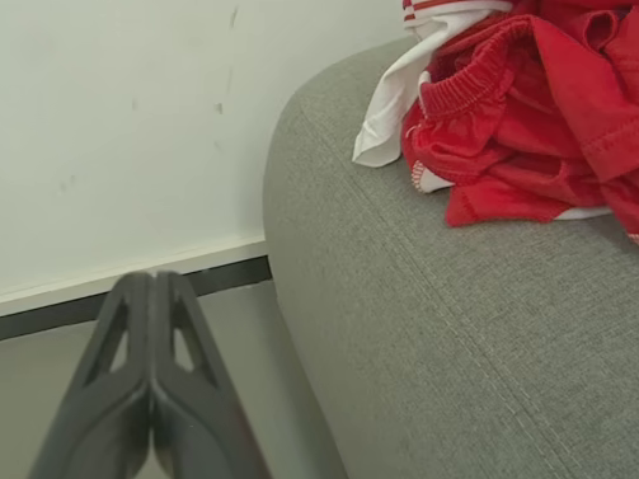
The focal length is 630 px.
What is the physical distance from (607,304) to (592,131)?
7.2 centimetres

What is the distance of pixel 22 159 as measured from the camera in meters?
0.641

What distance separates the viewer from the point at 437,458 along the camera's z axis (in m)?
0.308

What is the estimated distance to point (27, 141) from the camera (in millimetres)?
632

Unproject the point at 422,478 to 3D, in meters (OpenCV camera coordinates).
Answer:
(0.050, 0.118, 0.319)

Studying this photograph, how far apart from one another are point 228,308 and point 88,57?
0.346 m

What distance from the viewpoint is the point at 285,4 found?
64.0 cm

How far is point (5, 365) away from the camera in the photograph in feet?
2.381

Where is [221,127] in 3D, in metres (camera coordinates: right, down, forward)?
(-0.108, -0.125, 0.690)

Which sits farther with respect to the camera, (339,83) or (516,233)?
(339,83)

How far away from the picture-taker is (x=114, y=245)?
2.401ft

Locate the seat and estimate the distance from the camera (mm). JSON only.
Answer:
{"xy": [567, 431], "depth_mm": 261}

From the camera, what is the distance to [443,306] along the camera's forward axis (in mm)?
327

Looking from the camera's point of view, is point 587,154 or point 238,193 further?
point 238,193

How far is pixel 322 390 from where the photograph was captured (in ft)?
1.569

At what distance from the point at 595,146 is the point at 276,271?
1.087ft

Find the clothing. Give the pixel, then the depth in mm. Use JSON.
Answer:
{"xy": [605, 73], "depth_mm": 289}

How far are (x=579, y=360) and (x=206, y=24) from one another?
491 mm

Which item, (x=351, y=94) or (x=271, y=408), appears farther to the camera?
(x=271, y=408)
